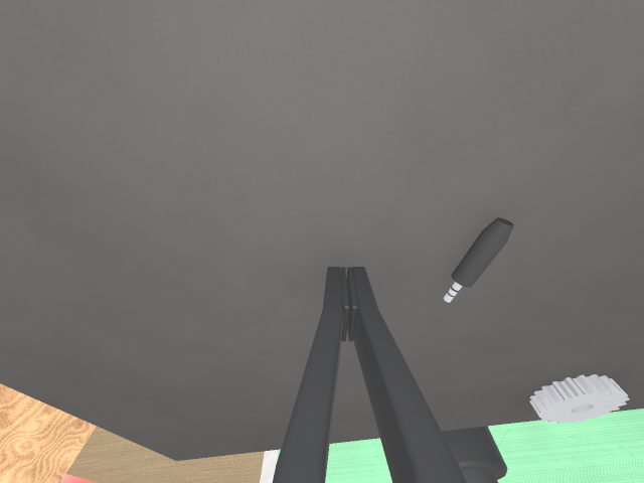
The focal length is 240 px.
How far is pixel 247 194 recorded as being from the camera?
0.297 feet

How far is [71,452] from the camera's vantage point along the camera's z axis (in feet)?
1.103

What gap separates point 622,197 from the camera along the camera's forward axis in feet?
0.301

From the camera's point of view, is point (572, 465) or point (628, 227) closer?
point (628, 227)

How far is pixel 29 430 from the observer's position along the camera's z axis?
30.5 centimetres

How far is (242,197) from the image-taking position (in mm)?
91

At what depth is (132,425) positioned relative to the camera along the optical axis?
8.65 inches

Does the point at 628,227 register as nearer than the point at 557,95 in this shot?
No

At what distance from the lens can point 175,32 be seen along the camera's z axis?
2.52 inches

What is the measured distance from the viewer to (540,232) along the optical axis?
101 millimetres

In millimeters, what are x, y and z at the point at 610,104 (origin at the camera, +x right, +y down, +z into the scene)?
(89, -42, 74)

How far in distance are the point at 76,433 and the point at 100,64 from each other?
1.704 feet

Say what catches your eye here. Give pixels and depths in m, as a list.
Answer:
- plug (480, 256): 0.097 m
- gear (577, 393): 0.164 m

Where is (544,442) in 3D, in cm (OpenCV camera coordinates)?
(37.3, 33.6, 40.1)

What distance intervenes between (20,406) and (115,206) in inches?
16.85

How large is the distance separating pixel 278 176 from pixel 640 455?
66.3 cm

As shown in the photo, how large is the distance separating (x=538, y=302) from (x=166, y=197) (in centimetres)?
18.3

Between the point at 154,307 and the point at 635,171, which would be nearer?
the point at 635,171
